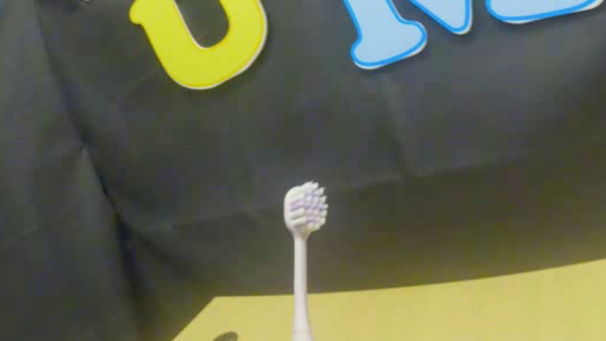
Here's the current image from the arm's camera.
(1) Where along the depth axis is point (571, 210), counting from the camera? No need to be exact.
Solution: 40 cm
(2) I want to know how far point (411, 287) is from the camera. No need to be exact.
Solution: 54 cm
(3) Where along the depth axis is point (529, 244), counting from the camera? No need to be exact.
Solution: 44 cm
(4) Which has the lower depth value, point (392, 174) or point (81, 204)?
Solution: point (392, 174)
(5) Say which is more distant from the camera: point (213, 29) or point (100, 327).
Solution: point (100, 327)
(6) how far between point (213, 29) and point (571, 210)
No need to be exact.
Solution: 64 cm
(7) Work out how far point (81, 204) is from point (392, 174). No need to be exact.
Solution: 78 cm
